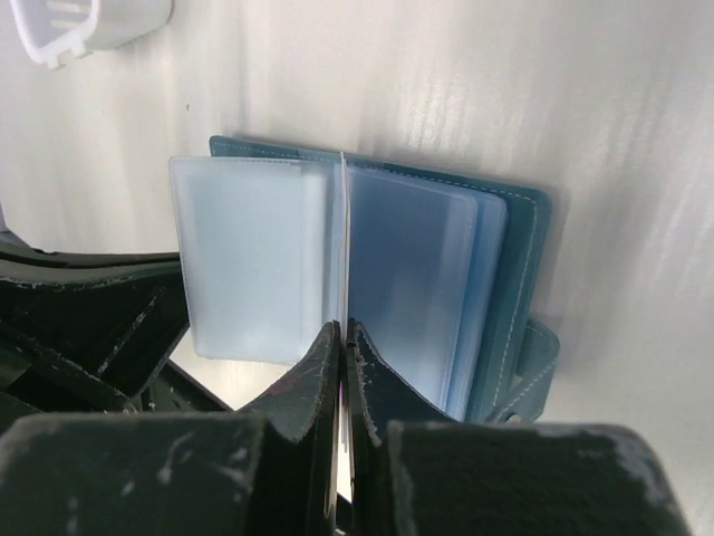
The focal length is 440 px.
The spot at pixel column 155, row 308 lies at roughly 7.9 inches from the camera.
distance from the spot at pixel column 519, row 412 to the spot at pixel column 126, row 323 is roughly 6.5 inches
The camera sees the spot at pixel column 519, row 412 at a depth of 5.7 inches.
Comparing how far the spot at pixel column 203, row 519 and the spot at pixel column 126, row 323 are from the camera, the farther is the spot at pixel column 126, row 323.
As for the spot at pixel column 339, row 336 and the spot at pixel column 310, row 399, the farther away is the spot at pixel column 339, row 336.
